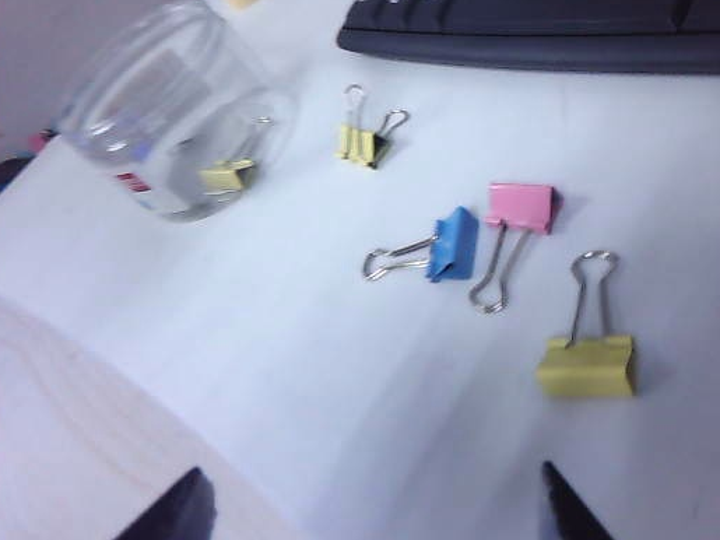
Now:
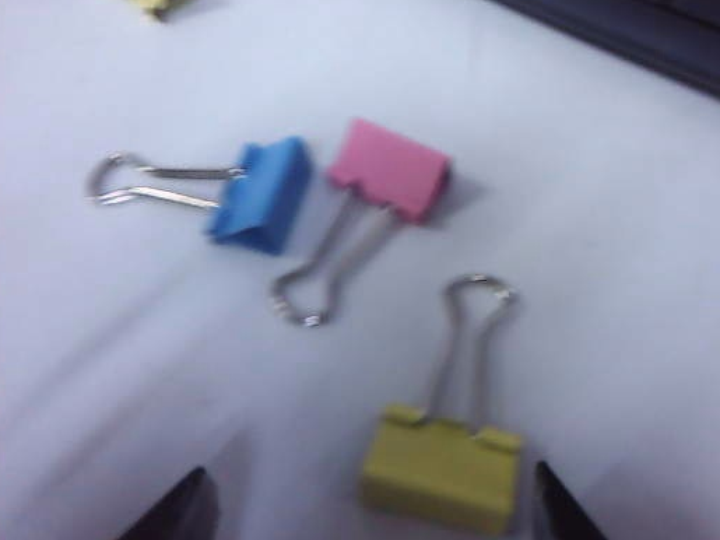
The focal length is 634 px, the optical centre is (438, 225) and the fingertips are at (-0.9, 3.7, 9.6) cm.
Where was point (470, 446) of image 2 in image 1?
[600, 348]
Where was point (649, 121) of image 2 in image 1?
[692, 112]
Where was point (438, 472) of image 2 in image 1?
[581, 365]
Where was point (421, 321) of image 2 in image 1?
[560, 289]
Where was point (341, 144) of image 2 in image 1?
[488, 202]
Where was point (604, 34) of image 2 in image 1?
[646, 65]
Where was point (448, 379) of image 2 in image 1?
[582, 316]
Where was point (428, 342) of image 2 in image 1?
[566, 299]
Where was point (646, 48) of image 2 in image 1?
[677, 63]
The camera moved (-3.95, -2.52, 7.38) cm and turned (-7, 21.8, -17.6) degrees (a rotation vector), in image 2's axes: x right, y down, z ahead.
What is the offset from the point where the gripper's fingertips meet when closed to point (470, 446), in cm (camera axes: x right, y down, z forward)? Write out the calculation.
Same point in image 1: (600, 348)
Lens distortion: small
Corrected for the turn = (600, 348) rotated by (7, -21.8, 17.6) degrees = (326, 273)
Parallax in y = 273 - 446 = -173 px
Pixels from centre = 273 - 225 = 48 px
Depth = (focal length * move down - pixels from centre * move ahead) / parallax = (634 * (-2.52) - 48 * 7.38) / (-173) = (-1597.68 - 354.24) / (-173) = -1951.92 / (-173) = 11.3 cm
Right of the camera = (x - centre x) * depth / focal length = (470 - 438) * 11.3 / 634 = 0.6 cm
Down from the camera = (y - centre y) * depth / focal length = (446 - 225) * 11.3 / 634 = 3.9 cm
Offset = (right, down, depth) - fingertips = (0.6, 3.9, 11.3) - (-0.9, 3.7, 9.6) = (1.5, 0.2, 1.7) cm
Would the fingertips close on that exact spot? maybe
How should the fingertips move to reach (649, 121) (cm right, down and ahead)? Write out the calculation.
Same point in image 1: (692, 112)
Lens distortion: small
Corrected for the turn = (692, 112) rotated by (7, -21.8, 17.6) degrees = (476, 86)
Parallax in x = 476 - 649 = -173 px
Pixels from centre = 476 - 438 = 38 px
Depth = (focal length * move right - pixels from centre * move ahead) / parallax = (634 * (-3.95) - 38 * 7.38) / (-173) = (-2504.3 - 280.44) / (-173) = -2784.74 / (-173) = 16.1 cm
Right of the camera = (x - centre x) * depth / focal length = (649 - 438) * 16.1 / 634 = 5.4 cm
Down from the camera = (y - centre y) * depth / focal length = (121 - 225) * 16.1 / 634 = -2.6 cm
Offset = (right, down, depth) - fingertips = (5.4, -2.6, 16.1) - (-0.9, 3.7, 9.6) = (6.3, -6.3, 6.5) cm
Would the fingertips close on that exact spot? no
